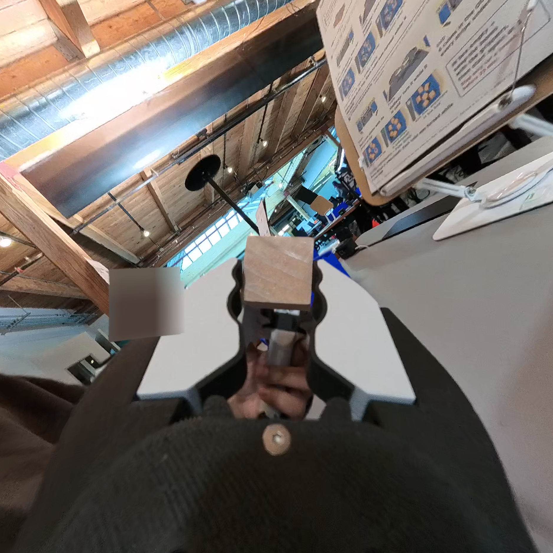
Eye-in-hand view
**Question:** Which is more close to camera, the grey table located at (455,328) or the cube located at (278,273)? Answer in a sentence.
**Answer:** In this photo, of the grey table located at (455,328) and the cube located at (278,273), the one closer to the camera is the cube.

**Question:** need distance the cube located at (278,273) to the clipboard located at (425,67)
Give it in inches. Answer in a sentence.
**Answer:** The Euclidean distance from the cube located at (278,273) to the clipboard located at (425,67) measures 15.5 inches.

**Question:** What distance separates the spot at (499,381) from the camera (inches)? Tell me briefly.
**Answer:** The spot at (499,381) is at a depth of 7.3 inches.

